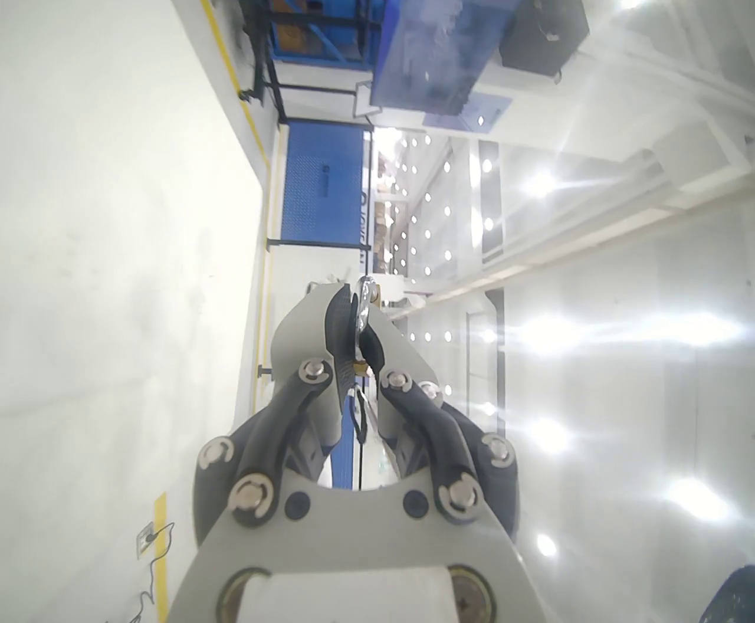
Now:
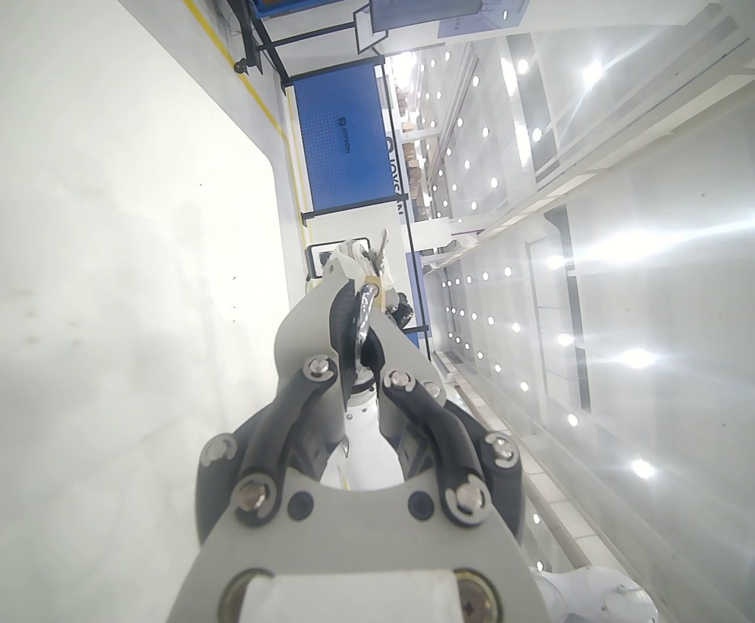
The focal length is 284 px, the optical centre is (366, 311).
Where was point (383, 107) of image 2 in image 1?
[364, 166]
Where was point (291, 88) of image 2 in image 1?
[286, 127]
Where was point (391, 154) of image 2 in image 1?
[363, 208]
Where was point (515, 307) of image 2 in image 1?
[449, 370]
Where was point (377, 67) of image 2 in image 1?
[366, 132]
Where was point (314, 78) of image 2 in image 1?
[308, 125]
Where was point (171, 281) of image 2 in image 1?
[169, 262]
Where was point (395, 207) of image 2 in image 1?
[357, 255]
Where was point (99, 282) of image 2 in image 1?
[123, 245]
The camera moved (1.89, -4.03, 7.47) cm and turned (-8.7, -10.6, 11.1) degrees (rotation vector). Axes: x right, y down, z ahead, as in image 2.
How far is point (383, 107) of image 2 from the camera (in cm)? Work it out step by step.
Same point in image 1: (364, 166)
Lens distortion: small
Without the rotation = (364, 166) rotated by (8.7, 10.6, -11.1) degrees = (384, 104)
Disparity in y = 104 − 107 = -3 px, too small to triangulate
Depth by eye ≈ 288.9 cm
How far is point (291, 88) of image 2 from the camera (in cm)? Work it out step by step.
Same point in image 1: (286, 127)
Lens distortion: too large to triangulate
Depth by eye ≈ 296.5 cm
